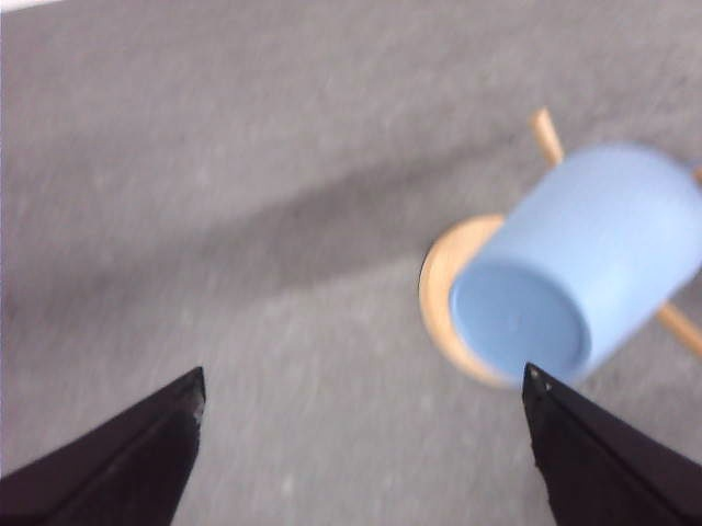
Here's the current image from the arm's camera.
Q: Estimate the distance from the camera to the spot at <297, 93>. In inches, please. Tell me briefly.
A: Approximately 18.9 in.
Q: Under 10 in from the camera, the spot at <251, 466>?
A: no
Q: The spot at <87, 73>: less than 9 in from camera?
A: no
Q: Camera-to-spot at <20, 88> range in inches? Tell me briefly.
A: That's 17.4 in.
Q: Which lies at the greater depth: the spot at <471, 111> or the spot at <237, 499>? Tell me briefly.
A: The spot at <471, 111>, I'd say.
